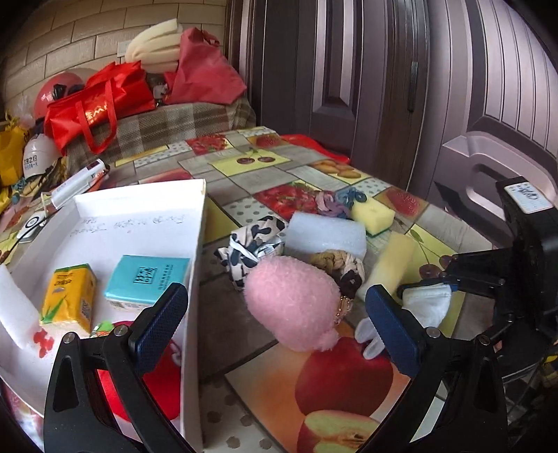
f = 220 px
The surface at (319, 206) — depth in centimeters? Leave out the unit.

25.5

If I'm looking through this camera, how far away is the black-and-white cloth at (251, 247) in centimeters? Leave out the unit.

15.9

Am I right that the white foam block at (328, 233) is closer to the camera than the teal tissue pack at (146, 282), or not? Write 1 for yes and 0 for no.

0

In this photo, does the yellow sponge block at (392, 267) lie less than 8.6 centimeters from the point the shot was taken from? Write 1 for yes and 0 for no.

0

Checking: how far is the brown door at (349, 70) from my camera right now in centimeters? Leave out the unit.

59.0

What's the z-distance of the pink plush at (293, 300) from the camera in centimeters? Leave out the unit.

12.7

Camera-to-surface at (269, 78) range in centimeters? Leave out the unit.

71.5

